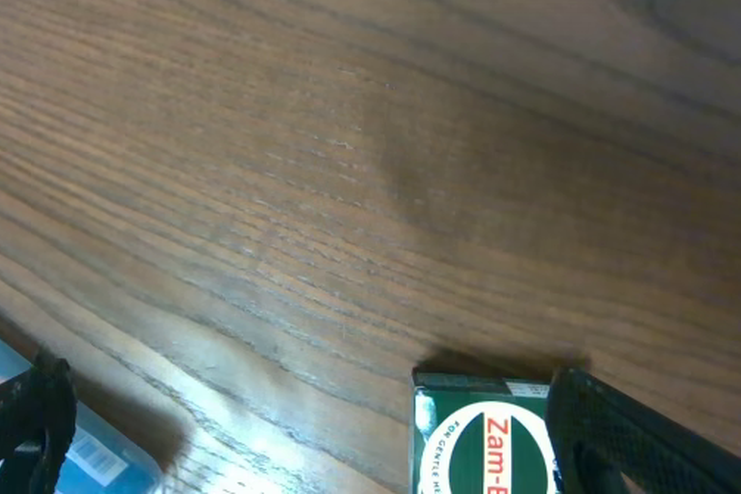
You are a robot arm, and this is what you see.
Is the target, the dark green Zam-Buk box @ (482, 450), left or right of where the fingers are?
Right.
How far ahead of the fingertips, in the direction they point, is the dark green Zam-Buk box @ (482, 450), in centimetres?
5.8 centimeters.
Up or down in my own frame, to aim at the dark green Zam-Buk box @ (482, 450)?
Down.
